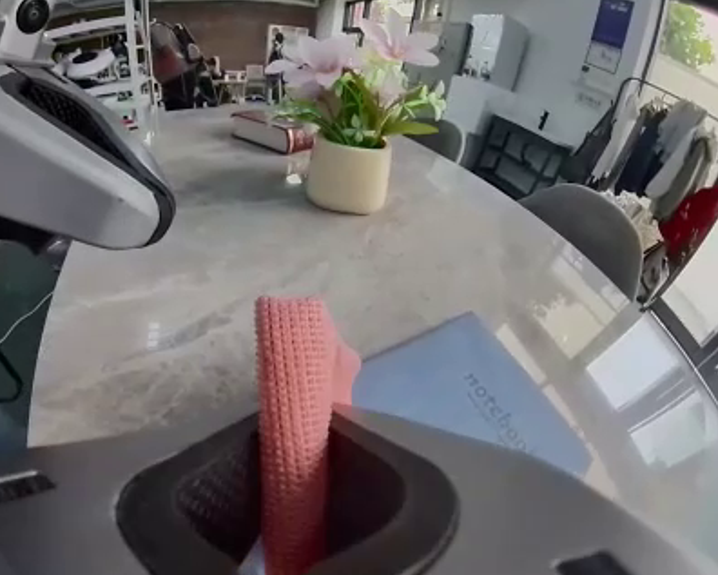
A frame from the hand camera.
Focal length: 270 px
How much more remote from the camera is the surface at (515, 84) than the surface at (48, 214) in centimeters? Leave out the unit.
225.8

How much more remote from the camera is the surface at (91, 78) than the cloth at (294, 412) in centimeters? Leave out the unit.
86.7

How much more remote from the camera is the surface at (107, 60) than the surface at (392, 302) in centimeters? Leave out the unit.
75.1

